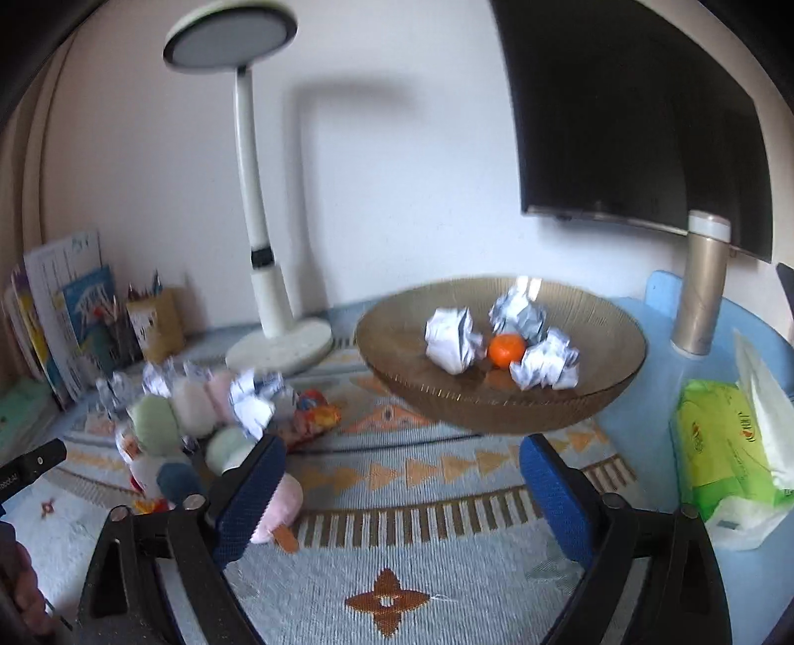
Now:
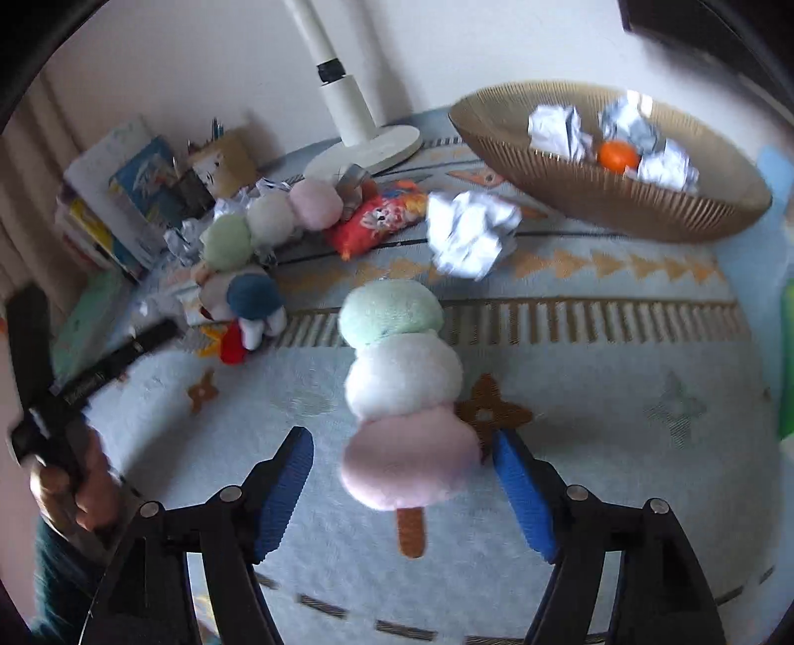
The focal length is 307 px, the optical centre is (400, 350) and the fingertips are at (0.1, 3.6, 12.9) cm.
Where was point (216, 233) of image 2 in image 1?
[146, 412]
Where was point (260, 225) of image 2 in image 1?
[186, 412]
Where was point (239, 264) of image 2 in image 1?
[168, 450]
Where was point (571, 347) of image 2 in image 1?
[458, 539]
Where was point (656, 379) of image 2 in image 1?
[538, 549]
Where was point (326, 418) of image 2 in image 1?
[253, 602]
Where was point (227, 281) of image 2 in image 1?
[157, 464]
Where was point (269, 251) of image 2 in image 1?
[193, 438]
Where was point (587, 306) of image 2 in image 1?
[471, 503]
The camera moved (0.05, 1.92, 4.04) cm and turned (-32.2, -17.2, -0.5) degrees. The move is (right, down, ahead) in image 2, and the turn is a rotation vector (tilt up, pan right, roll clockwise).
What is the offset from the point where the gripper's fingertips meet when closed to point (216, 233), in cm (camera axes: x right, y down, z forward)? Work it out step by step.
Same point in image 1: (146, 412)
Lens distortion: too large to triangulate
Depth ≈ 18.5 cm
Right of the camera ≈ -13.6 cm
Down from the camera ≈ -8.7 cm
From the fingertips = (right, down, depth) - fingertips = (-13.6, -8.7, 18.5) - (0.1, 3.6, 12.9) = (-13.7, -12.3, 5.6) cm
Would the fingertips close on that exact spot? no
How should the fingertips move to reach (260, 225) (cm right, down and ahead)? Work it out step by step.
Same point in image 1: (186, 412)
Lens distortion: too large to triangulate
Depth ≈ 19.2 cm
Right of the camera ≈ -10.1 cm
Down from the camera ≈ -9.1 cm
From the fingertips = (right, down, depth) - fingertips = (-10.1, -9.1, 19.2) - (0.1, 3.6, 12.9) = (-10.2, -12.7, 6.3) cm
Would the fingertips close on that exact spot? no
